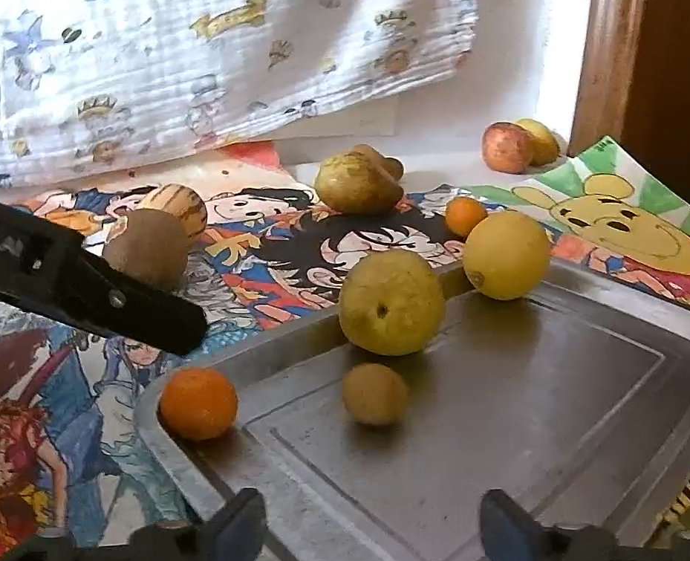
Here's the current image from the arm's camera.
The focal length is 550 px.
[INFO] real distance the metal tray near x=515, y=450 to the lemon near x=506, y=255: 13.5 centimeters.
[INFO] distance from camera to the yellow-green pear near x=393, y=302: 25.5 centimeters.
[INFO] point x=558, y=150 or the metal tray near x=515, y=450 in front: The metal tray near x=515, y=450.
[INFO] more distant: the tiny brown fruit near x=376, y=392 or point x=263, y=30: Point x=263, y=30.
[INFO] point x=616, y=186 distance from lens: 56.6 centimeters.
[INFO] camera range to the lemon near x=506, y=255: 31.8 centimeters.
